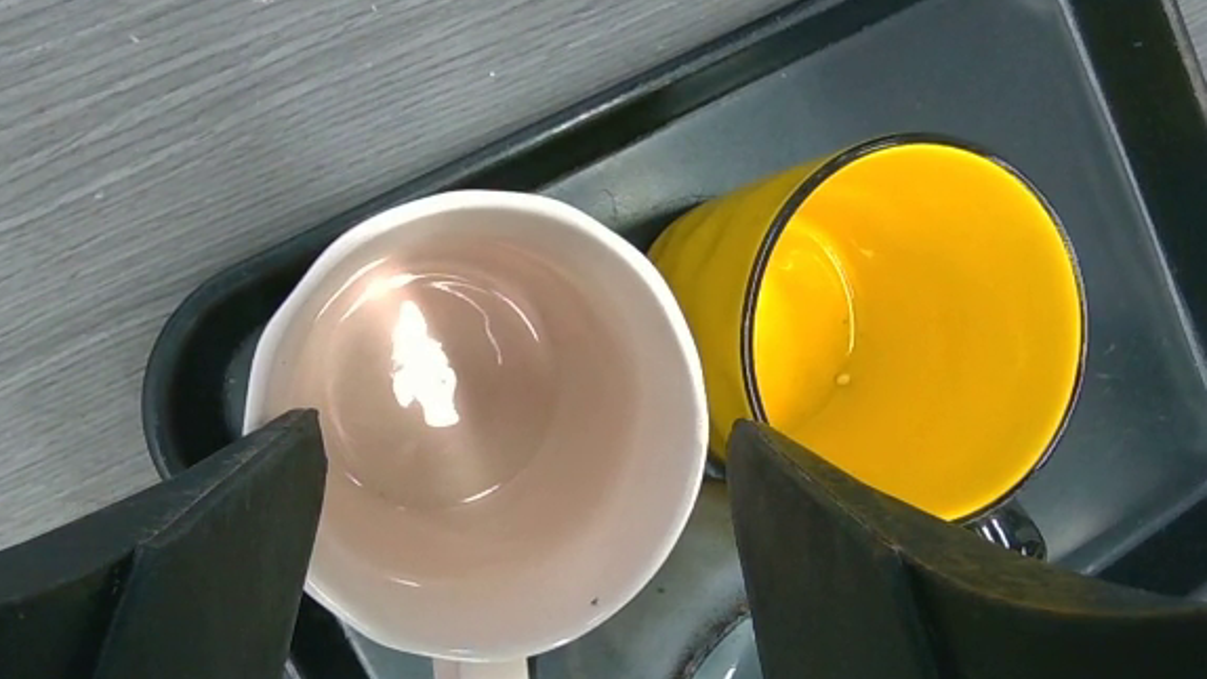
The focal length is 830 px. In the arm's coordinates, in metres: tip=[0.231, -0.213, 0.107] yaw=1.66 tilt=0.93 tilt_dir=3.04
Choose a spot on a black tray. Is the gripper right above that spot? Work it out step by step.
Black tray: pixel (1027, 38)
Where the gripper would land: (457, 405)
Gap right in the picture: about 0.199 m
Gap up in the picture: about 0.125 m
Picture right, in the arm's axes = (cos(yaw), sin(yaw)) = (cos(1.66), sin(1.66)) = (-0.089, 0.996)
Picture up, in the arm's axes = (-sin(yaw), cos(yaw)) = (-0.996, -0.089)
Move = gap right * picture right + gap up * picture up = 0.199 * (-0.089, 0.996) + 0.125 * (-0.996, -0.089) = (-0.142, 0.187) m
Goal = tip + move = (0.231, -0.213) + (-0.142, 0.187) = (0.089, -0.026) m
Distance to move = sqrt((-0.142)^2 + 0.187^2) = 0.235 m
Lined up (within 0.02 m)? 0.235 >= 0.02, so no
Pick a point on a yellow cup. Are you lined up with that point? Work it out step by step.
Yellow cup: pixel (882, 301)
Where the gripper would land: (457, 405)
Gap right in the picture: about 0.128 m
Gap up in the picture: about 0.031 m
Picture right, in the arm's axes = (cos(yaw), sin(yaw)) = (cos(1.66), sin(1.66)) = (-0.089, 0.996)
Picture up, in the arm's axes = (-sin(yaw), cos(yaw)) = (-0.996, -0.089)
Move = gap right * picture right + gap up * picture up = 0.128 * (-0.089, 0.996) + 0.031 * (-0.996, -0.089) = (-0.042, 0.125) m
Goal = tip + move = (0.231, -0.213) + (-0.042, 0.125) = (0.189, -0.088) m
Distance to move = sqrt((-0.042)^2 + 0.125^2) = 0.132 m
Lined up (within 0.02 m)? 0.132 >= 0.02, so no
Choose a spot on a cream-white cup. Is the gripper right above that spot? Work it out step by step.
Cream-white cup: pixel (488, 350)
Where the gripper would land: (457, 405)
Gap right in the picture: about 0.008 m
Gap up in the picture: about 0.014 m
Picture right, in the arm's axes = (cos(yaw), sin(yaw)) = (cos(1.66), sin(1.66)) = (-0.089, 0.996)
Picture up, in the arm's axes = (-sin(yaw), cos(yaw)) = (-0.996, -0.089)
Move = gap right * picture right + gap up * picture up = 0.008 * (-0.089, 0.996) + 0.014 * (-0.996, -0.089) = (-0.015, 0.007) m
Goal = tip + move = (0.231, -0.213) + (-0.015, 0.007) = (0.216, -0.206) m
Distance to move = sqrt((-0.015)^2 + 0.007^2) = 0.017 m
Lined up (within 0.02 m)? 0.017 < 0.02, so yes
